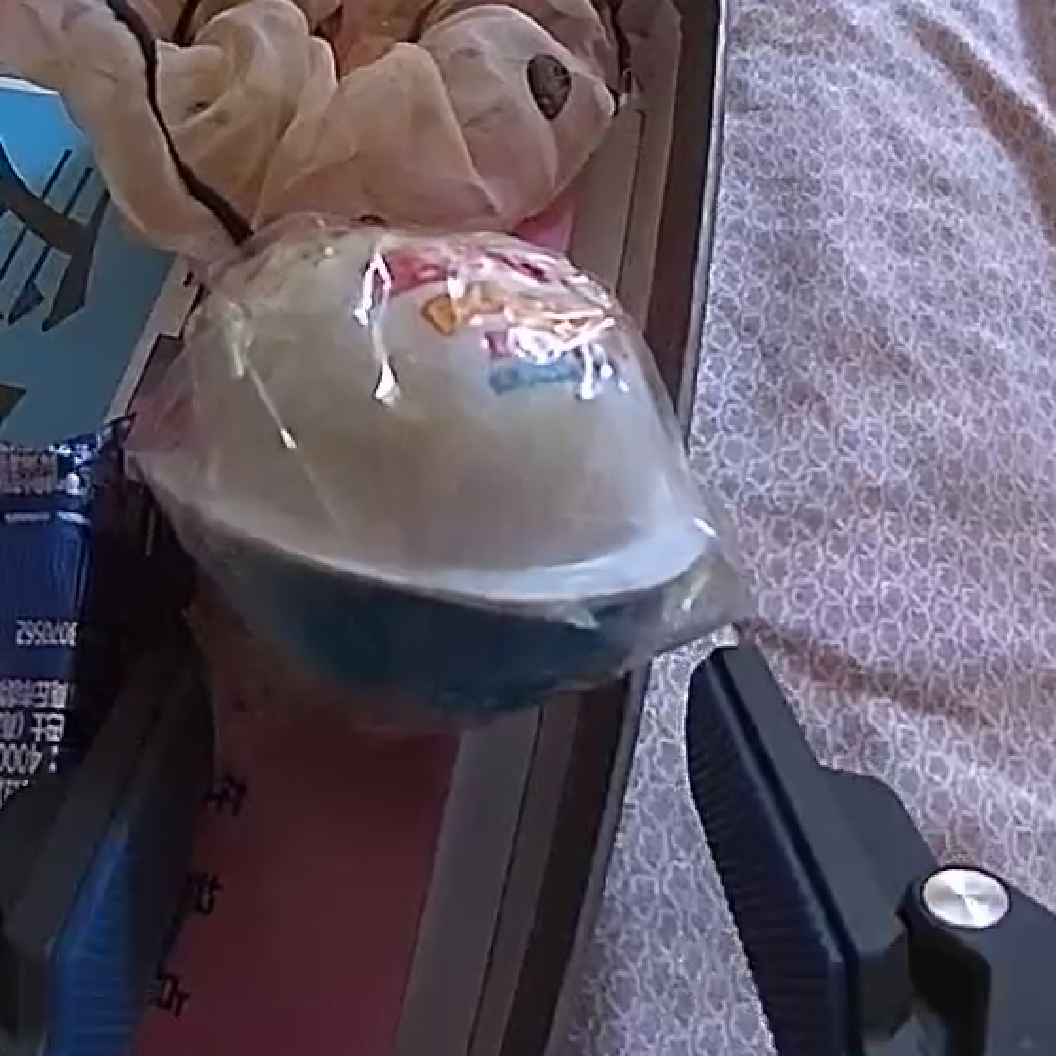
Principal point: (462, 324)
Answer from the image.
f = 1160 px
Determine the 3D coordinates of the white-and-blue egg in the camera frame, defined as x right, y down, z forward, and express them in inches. 0.0, 0.3, 3.6
